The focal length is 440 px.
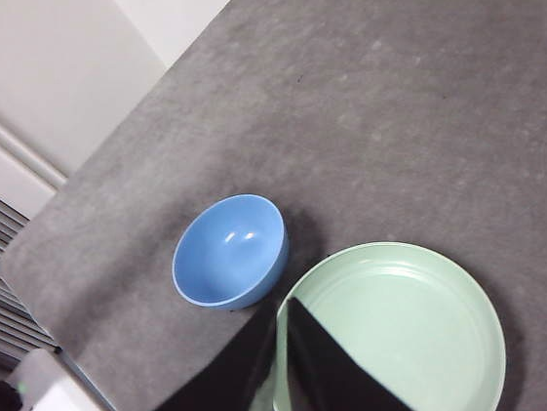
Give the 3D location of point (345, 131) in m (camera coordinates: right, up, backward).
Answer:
(0.094, 0.096, -0.570)

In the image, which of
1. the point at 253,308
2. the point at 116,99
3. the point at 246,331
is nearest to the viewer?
the point at 246,331

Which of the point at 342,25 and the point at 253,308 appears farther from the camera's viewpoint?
the point at 342,25

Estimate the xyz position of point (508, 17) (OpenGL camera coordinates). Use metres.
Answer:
(0.299, 0.239, -0.558)

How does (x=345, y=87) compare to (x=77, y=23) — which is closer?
(x=345, y=87)

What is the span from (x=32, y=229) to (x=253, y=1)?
60.6 centimetres

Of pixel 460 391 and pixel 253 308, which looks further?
pixel 253 308

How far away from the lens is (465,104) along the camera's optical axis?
507 mm

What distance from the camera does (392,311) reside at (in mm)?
401

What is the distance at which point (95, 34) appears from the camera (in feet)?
4.12

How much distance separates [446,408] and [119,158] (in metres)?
0.64

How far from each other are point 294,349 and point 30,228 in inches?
30.84

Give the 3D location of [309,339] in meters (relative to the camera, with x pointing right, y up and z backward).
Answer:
(0.008, -0.029, -0.096)

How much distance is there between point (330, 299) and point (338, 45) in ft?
1.41

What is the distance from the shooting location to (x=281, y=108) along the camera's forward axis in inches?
25.81

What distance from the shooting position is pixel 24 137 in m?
1.20

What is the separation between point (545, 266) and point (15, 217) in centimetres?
125.0

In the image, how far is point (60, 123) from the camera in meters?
1.26

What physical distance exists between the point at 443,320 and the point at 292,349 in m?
0.32

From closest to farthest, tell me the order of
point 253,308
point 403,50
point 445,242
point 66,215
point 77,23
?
point 445,242 → point 253,308 → point 403,50 → point 66,215 → point 77,23

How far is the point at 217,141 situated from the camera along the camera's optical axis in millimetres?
679

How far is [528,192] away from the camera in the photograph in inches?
16.25

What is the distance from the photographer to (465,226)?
1.384 feet
